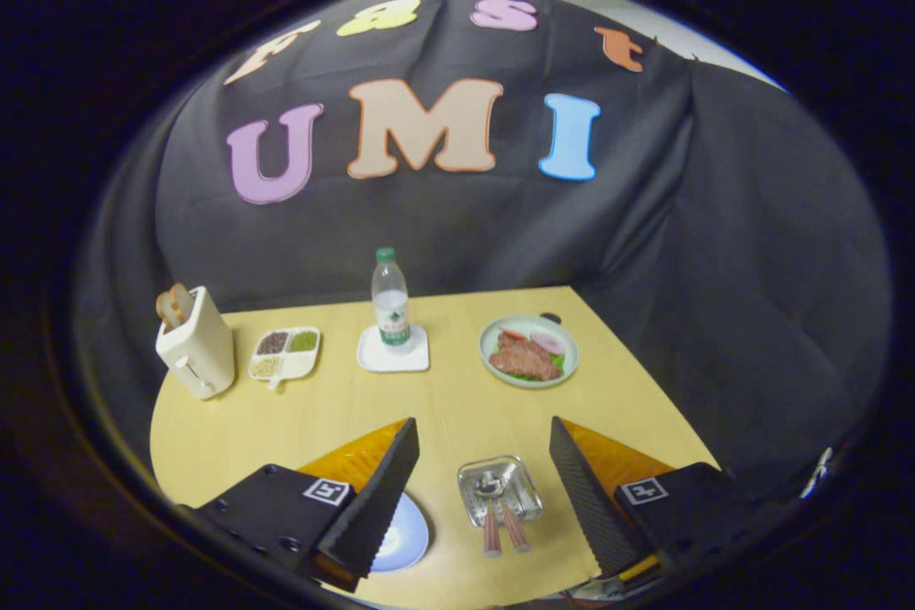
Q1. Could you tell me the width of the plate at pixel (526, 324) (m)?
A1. Roughly 0.200m.

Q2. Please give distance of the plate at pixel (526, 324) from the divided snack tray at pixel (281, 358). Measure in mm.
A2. Roughly 535mm.

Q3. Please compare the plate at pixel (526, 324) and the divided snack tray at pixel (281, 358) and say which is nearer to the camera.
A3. The divided snack tray.

